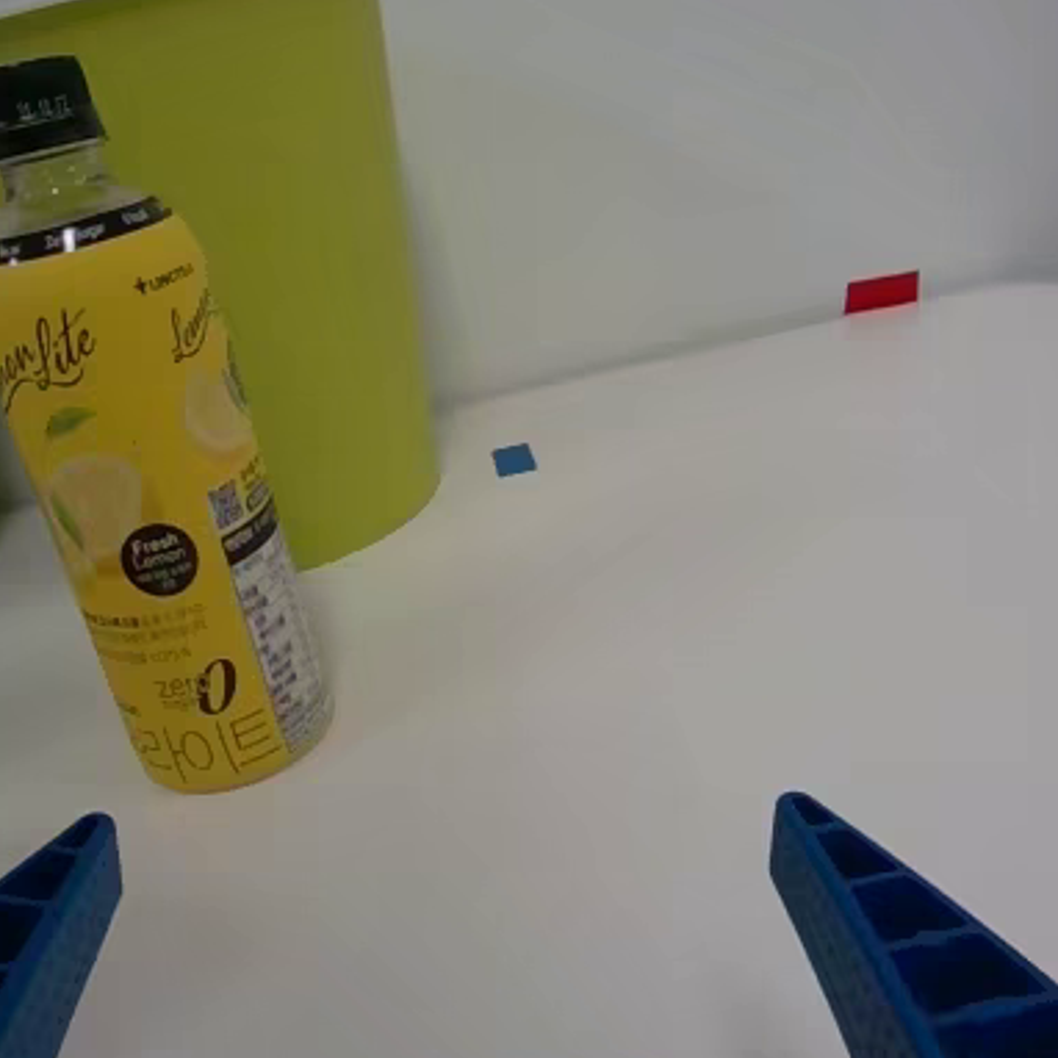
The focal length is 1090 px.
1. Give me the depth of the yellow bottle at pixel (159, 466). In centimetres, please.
28.5 cm
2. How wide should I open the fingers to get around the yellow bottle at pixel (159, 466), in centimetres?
6.1 cm
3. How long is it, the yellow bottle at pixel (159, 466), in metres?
0.205 m
